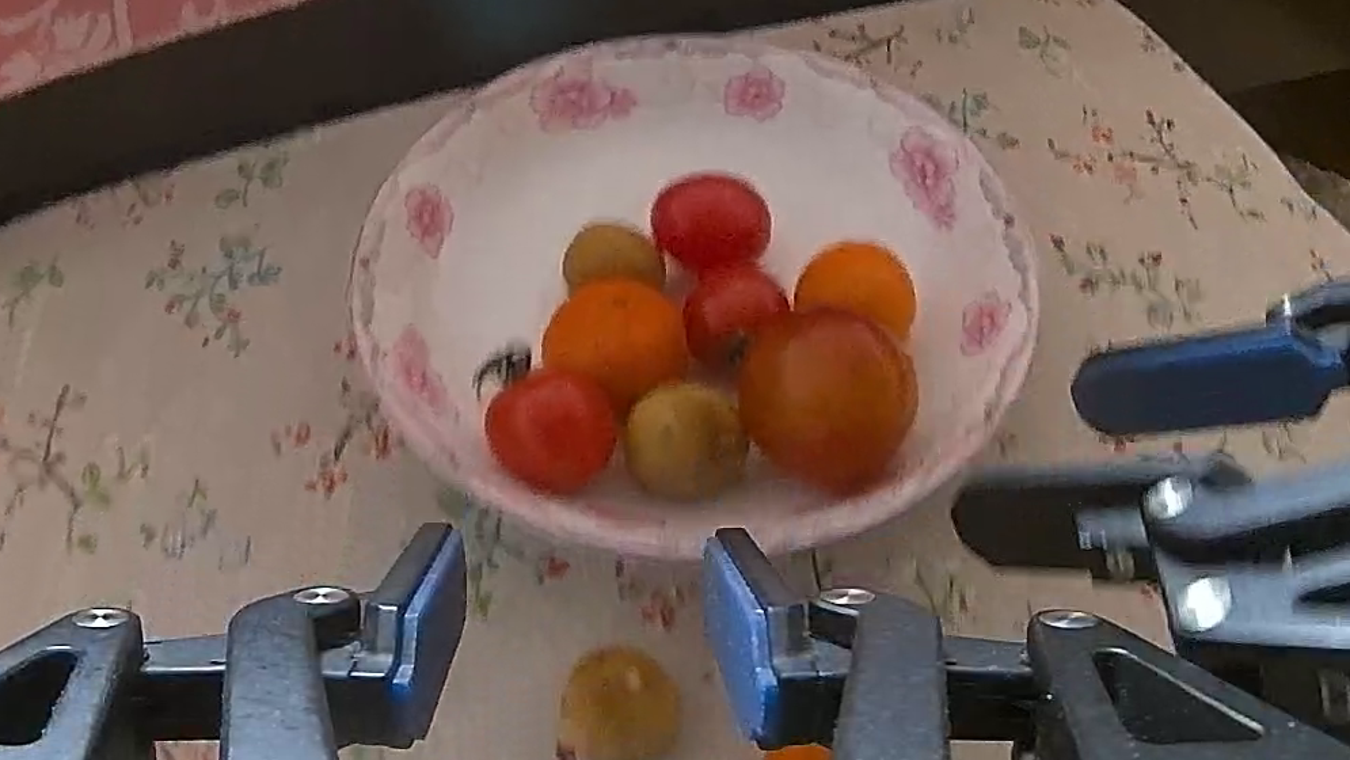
Taking the top-left corner as the origin, which would have the maximum y pixel coordinate, the orange fruit at (619, 334) or the round red cherry tomato at (710, 217)?
the orange fruit
With scissors working up from the picture's bottom, which of the orange fruit at (619, 334) or the round red cherry tomato at (710, 217) do they reach first?
the orange fruit
